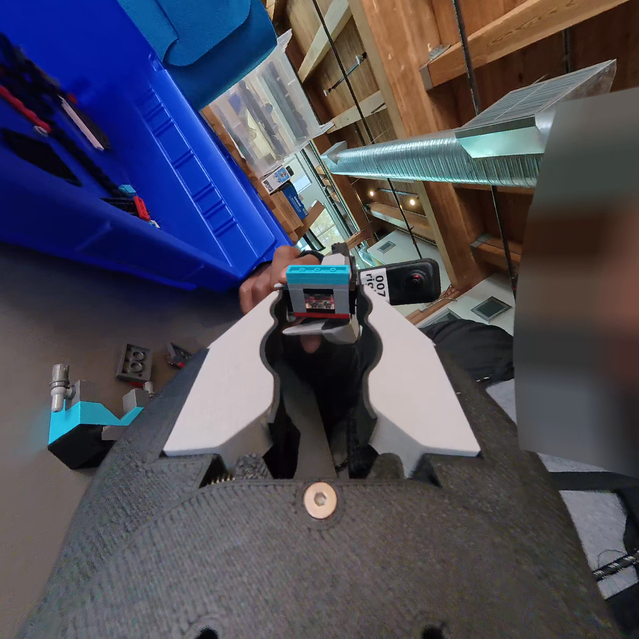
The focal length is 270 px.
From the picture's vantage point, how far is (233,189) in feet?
0.913

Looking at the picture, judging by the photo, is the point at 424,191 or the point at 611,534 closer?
the point at 611,534

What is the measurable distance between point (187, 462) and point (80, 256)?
158mm

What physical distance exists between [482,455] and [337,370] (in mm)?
418

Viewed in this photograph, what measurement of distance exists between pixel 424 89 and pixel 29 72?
13.322 feet

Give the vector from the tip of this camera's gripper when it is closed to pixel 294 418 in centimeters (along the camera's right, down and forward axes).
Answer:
(-3.0, 13.5, 16.8)

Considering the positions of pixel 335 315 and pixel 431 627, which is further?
pixel 335 315

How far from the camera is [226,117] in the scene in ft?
4.398

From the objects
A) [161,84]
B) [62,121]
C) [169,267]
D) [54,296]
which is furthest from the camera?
[161,84]

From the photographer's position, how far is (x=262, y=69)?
132.0 centimetres

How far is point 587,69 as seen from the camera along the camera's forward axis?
4.888 feet

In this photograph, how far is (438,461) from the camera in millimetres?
60

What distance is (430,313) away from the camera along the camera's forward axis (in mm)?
4473

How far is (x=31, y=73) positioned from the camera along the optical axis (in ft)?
0.761

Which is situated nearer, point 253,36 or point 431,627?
point 431,627

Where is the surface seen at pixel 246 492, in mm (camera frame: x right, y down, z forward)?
(-14, 33, 51)

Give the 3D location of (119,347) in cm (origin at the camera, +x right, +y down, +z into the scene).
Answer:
(-11.8, 1.7, 15.8)

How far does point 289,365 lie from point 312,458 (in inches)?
6.53

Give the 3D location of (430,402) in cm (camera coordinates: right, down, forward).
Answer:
(3.0, 2.3, 7.3)

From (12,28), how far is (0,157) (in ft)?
0.958

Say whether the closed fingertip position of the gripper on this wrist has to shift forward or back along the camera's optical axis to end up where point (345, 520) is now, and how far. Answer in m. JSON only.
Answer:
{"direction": "back", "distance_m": 0.105}

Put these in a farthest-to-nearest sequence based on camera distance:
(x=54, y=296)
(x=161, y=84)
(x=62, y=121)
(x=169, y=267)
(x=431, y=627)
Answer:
1. (x=161, y=84)
2. (x=62, y=121)
3. (x=169, y=267)
4. (x=54, y=296)
5. (x=431, y=627)

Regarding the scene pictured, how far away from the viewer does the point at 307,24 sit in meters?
4.833

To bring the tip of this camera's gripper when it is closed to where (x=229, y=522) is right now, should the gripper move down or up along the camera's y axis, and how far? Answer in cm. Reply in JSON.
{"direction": "down", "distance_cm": 5.2}

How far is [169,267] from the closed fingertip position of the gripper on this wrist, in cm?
11.4

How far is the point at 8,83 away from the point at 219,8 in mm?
297

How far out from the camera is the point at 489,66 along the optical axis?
2.595 m
